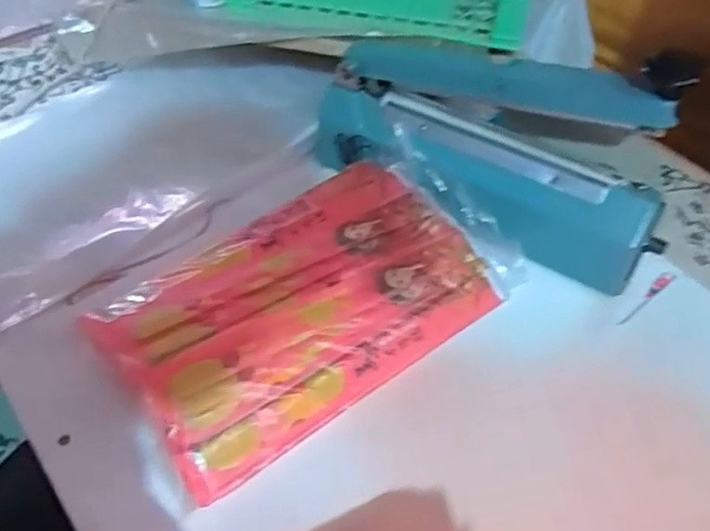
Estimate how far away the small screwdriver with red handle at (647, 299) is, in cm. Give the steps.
Endpoints: (671, 272), (619, 324)
Physical size ≈ 6.3 cm
Size in pixels = √((671 - 619)² + (324 - 272)²) = 74 px
Focal length ≈ 600 px
Depth = focal length · physical size / size in pixels = 600 · 6.3 / 74 = 51.1 cm
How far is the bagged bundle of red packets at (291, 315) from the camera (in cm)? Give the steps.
Endpoints: (150, 411), (449, 220)
Physical size ≈ 28.0 cm
Size in pixels = √((449 - 150)² + (411 - 220)²) = 355 px
Depth = focal length · physical size / size in pixels = 600 · 28.0 / 355 = 47.3 cm
